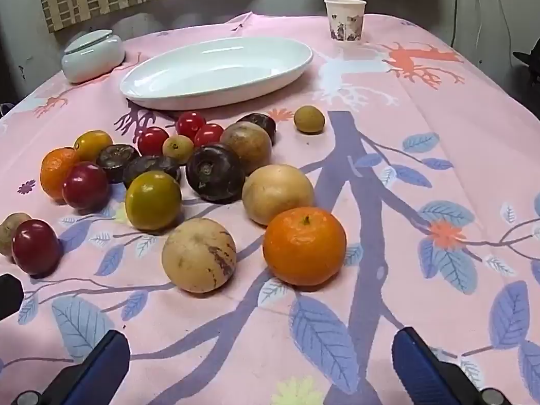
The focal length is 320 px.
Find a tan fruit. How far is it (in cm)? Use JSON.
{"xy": [198, 254], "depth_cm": 15.6}
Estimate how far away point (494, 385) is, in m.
0.112
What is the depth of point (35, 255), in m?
0.177
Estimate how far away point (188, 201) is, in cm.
22.6
